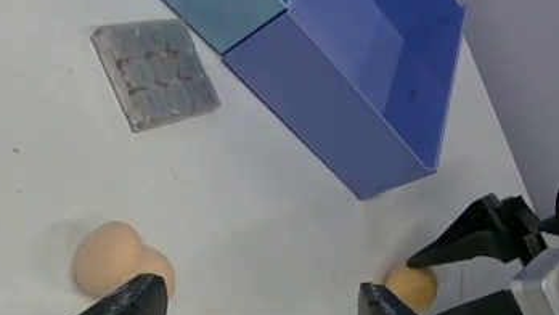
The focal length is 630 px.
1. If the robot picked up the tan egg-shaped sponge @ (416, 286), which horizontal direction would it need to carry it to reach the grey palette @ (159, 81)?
left
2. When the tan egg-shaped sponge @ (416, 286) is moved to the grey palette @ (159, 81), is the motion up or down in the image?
up
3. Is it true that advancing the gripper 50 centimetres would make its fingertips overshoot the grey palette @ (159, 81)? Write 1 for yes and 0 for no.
1
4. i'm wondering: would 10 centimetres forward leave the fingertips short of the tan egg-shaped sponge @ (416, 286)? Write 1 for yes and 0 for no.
1
